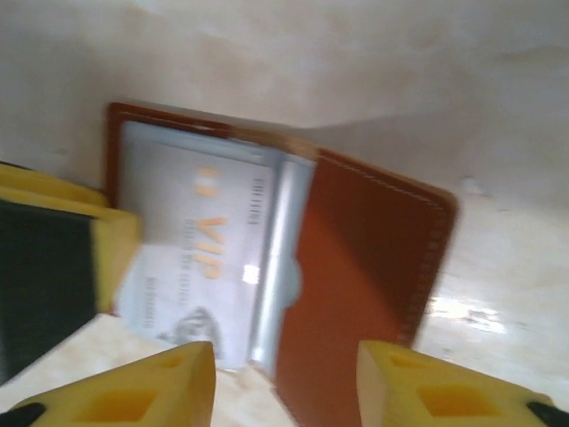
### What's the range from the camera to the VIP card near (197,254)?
It's roughly 16.6 cm from the lens.

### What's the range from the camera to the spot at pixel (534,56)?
It's roughly 13.0 cm from the lens.

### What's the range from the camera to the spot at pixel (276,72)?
It's roughly 15.3 cm from the lens.

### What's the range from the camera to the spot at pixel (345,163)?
It's roughly 14.7 cm from the lens.

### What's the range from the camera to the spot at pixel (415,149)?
It's roughly 14.7 cm from the lens.

